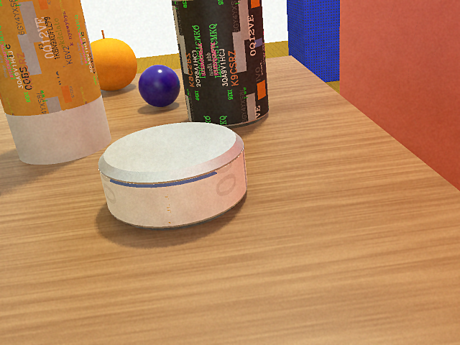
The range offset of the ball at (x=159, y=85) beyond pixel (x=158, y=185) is 21.3 centimetres.
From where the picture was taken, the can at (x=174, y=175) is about 22.4 centimetres away.
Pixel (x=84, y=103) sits 34.4 centimetres from the camera.
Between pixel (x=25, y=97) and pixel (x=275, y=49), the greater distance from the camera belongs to pixel (x=275, y=49).
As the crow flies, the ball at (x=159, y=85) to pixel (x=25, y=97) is 14.1 centimetres.
